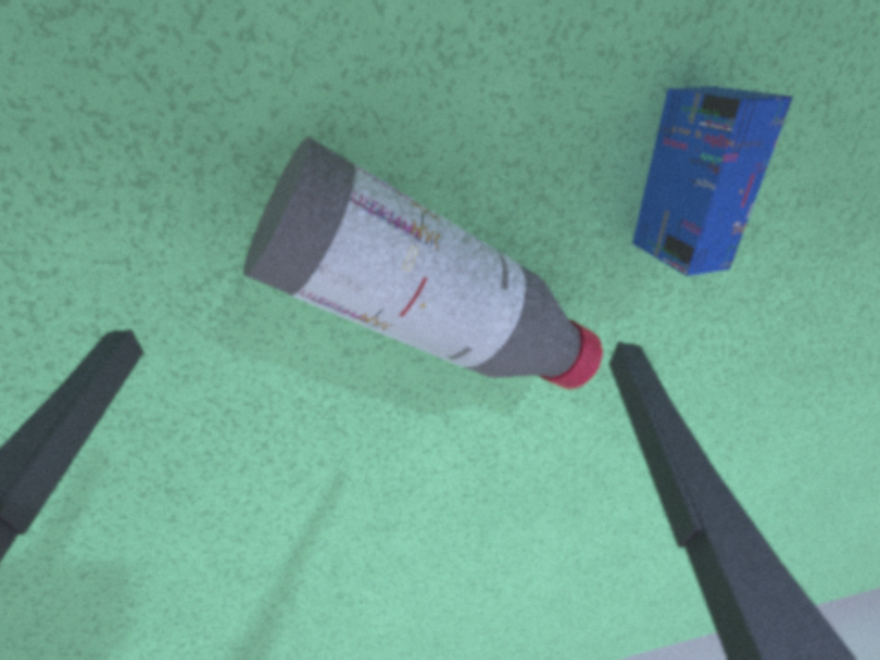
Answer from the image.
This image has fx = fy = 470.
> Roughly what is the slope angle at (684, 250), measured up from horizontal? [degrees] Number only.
89
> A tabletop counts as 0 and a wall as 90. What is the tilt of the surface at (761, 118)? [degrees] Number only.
0
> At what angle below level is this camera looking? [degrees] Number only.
54
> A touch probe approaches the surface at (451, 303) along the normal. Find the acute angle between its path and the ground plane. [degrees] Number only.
79
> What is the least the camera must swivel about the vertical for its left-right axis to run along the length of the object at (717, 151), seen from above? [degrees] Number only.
90
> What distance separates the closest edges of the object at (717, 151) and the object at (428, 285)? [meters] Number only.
0.041
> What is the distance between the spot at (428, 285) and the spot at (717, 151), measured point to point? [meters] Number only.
0.116
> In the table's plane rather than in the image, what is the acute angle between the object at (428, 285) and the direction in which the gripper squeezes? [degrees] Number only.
33
